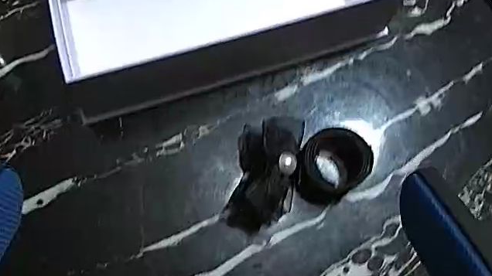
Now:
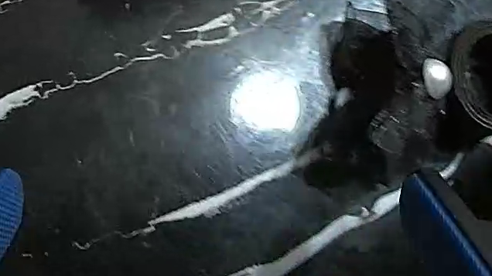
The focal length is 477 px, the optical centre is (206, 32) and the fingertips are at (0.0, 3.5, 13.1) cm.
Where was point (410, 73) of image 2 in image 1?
[274, 162]
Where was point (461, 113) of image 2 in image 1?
[314, 183]
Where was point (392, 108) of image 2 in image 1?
[260, 181]
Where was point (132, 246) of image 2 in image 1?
[129, 266]
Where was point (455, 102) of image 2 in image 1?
[307, 177]
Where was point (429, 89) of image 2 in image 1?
[283, 171]
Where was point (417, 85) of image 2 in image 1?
[276, 169]
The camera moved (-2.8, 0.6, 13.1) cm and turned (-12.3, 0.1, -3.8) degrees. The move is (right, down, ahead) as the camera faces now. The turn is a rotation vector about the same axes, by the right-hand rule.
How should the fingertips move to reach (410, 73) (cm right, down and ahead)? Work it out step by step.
Match in image 1: (274, 162)
Lens distortion: too large to triangulate
Depth by eye ≈ 13.2 cm
Right of the camera ≈ 6.0 cm
Down from the camera ≈ 1.2 cm
From the fingertips = (right, down, depth) - fingertips = (6.0, 1.2, 13.2) - (0.0, 3.5, 13.1) = (6.0, -2.3, 0.1) cm
Would the fingertips close on that exact spot? no
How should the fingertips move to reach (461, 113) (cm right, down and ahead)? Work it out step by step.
Match in image 1: (314, 183)
Lens distortion: too large to triangulate
Depth by eye ≈ 13.9 cm
Right of the camera ≈ 8.4 cm
Down from the camera ≈ 2.6 cm
From the fingertips = (right, down, depth) - fingertips = (8.4, 2.6, 13.9) - (0.0, 3.5, 13.1) = (8.4, -0.9, 0.8) cm
Would the fingertips close on that exact spot? no
